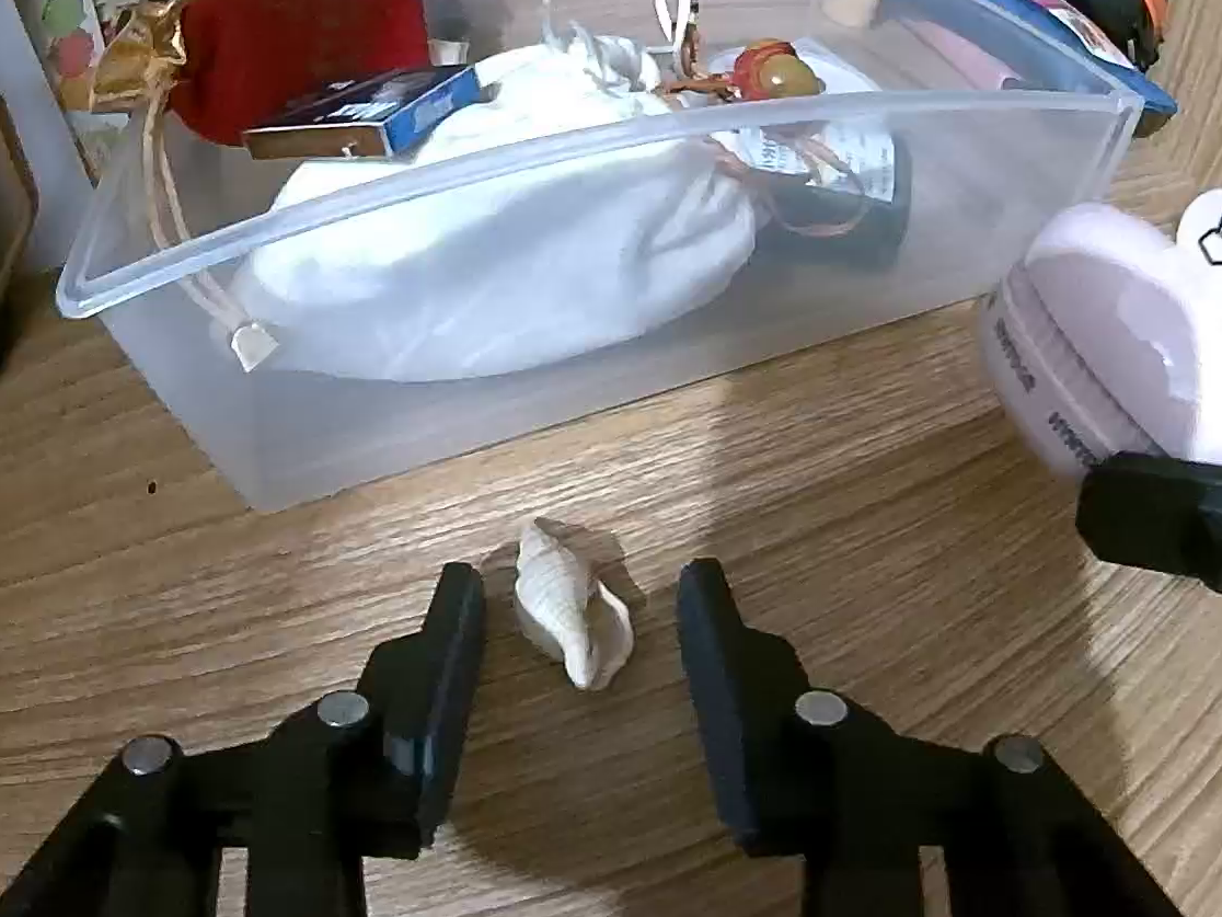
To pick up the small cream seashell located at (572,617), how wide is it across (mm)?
17 mm

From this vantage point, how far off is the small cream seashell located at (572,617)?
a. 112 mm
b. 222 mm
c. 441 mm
a

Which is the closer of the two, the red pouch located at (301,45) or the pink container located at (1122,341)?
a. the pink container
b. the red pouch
a

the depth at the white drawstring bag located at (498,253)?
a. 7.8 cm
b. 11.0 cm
b

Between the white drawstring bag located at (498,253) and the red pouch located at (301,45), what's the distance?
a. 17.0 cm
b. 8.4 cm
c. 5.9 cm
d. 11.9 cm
b

